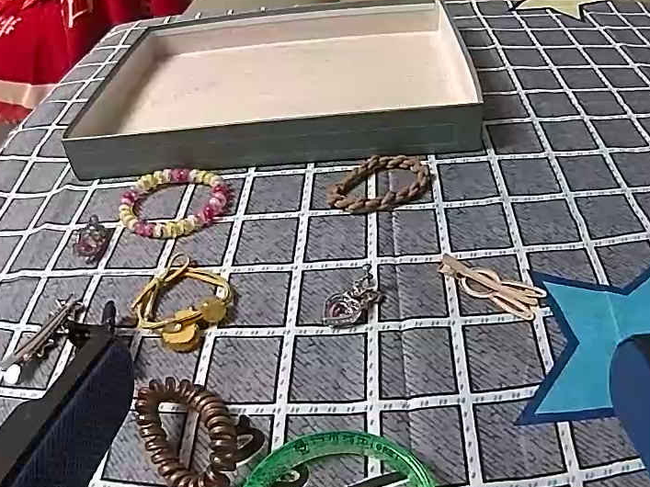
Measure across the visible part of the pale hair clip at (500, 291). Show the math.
True span ≈ 5.6 cm
Edges: (439, 268), (542, 308)
Span in pixels = √((542 − 439)² + (308 − 268)²) = 110 px
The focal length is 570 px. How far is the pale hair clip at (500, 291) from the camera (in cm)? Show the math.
Depth = focal length × true span ÷ span in pixels = 570 × 5.6 ÷ 110 = 29.0 cm
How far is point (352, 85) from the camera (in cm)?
45.0
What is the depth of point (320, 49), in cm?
51.5
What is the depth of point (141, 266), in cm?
30.2
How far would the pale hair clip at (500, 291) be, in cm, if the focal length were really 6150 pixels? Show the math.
Depth = focal length × true span ÷ span in pixels = 6150 × 5.6 ÷ 110 = 313.1 cm
